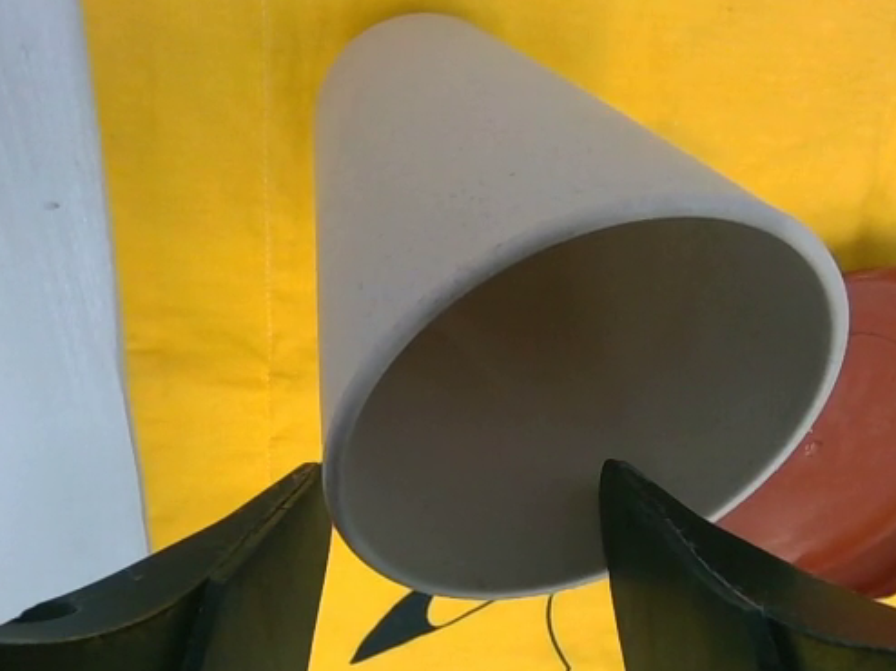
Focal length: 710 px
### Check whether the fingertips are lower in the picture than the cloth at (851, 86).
Yes.

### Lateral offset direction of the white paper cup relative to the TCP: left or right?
Right, that's it.

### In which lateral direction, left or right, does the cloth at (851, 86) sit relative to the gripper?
Right!

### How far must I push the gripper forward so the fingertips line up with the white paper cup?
Approx. 2.2 inches.

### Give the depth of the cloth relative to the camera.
Somewhere near 8.9 inches.

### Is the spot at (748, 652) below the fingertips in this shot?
Yes.

